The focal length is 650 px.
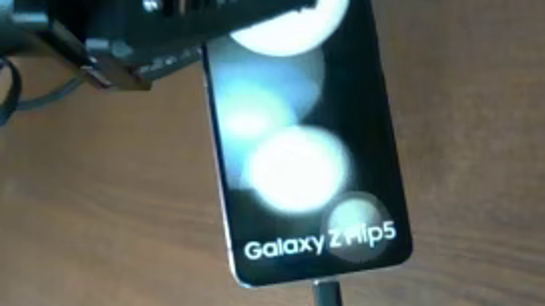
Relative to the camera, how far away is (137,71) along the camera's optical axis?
278 millimetres

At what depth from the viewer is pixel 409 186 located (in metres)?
0.333

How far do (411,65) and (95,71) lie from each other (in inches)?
6.61

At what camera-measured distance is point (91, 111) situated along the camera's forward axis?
0.676 meters

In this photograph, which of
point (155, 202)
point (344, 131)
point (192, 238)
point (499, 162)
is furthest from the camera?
point (155, 202)

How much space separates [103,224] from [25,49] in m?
0.351

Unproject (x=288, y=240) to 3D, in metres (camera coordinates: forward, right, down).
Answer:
(0.256, 0.006, 0.035)

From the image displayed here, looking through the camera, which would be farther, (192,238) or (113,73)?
(192,238)

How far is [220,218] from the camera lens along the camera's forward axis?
0.452 metres

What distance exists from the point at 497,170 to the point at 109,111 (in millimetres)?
433

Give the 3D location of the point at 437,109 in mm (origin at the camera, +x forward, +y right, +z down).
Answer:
(332, 82, -21)

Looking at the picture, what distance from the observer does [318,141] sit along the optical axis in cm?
26.2

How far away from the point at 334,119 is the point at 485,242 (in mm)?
92

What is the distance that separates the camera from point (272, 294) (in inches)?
15.44

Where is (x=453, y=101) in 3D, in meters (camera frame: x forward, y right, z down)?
(0.326, 0.089, -0.025)

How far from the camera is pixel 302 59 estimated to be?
0.267 metres

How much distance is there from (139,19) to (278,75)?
5.9 cm

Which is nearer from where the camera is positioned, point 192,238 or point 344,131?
point 344,131

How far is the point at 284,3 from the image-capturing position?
26.2 cm

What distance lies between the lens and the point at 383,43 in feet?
1.227

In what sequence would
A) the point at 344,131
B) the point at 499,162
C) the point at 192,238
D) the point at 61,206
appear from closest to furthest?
the point at 344,131 → the point at 499,162 → the point at 192,238 → the point at 61,206

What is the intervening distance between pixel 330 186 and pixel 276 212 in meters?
0.024

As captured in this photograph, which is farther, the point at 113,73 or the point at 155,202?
the point at 155,202
